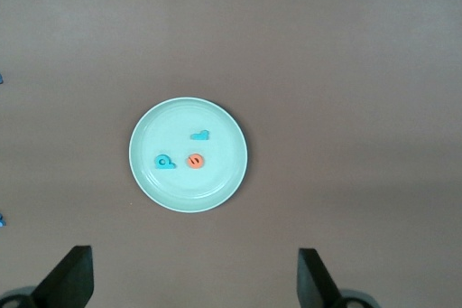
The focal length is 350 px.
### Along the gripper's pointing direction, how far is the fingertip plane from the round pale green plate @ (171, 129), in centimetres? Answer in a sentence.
In the pointing direction, the distance still to close between the jaws and the round pale green plate @ (171, 129) is 43.5 cm.

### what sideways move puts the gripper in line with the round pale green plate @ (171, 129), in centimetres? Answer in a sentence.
The horizontal offset in the image from the tool tip to the round pale green plate @ (171, 129) is 6.9 cm left.

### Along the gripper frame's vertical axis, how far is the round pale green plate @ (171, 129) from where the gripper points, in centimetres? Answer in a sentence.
Seen from the wrist camera, the round pale green plate @ (171, 129) sits off the gripper axis vertically, at 0.8 cm up.

